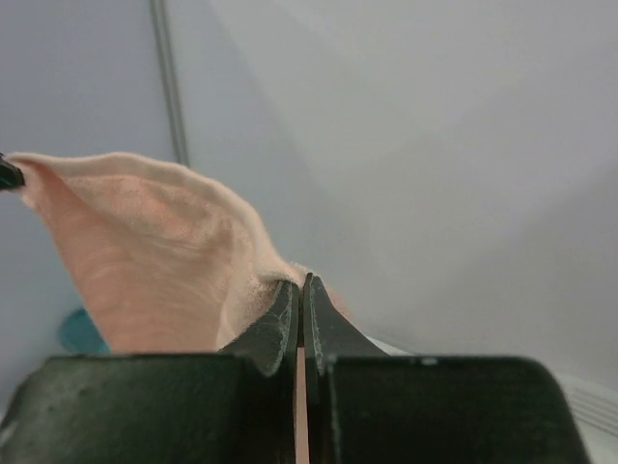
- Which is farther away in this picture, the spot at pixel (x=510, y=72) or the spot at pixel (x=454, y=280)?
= spot at pixel (x=454, y=280)
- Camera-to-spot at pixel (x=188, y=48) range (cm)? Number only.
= 88.0
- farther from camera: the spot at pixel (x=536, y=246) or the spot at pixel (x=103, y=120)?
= spot at pixel (x=103, y=120)
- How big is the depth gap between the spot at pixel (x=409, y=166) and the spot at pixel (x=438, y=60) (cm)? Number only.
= 10.2
